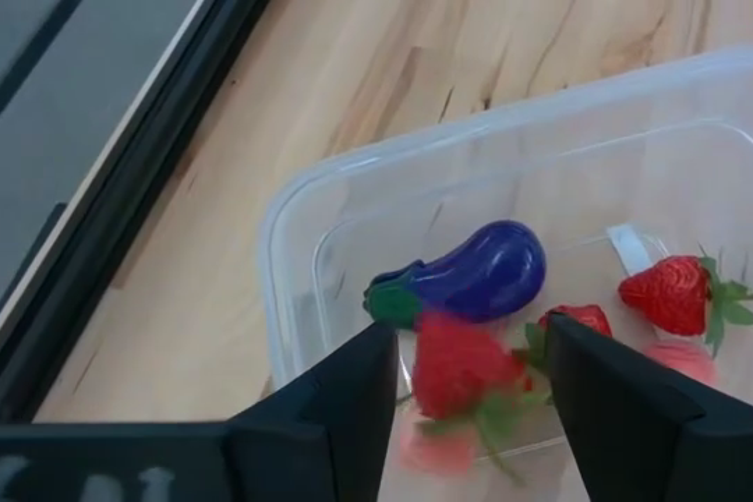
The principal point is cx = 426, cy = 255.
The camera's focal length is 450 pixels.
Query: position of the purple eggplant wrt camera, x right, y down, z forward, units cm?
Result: (2.0, 0.7, 17.6)
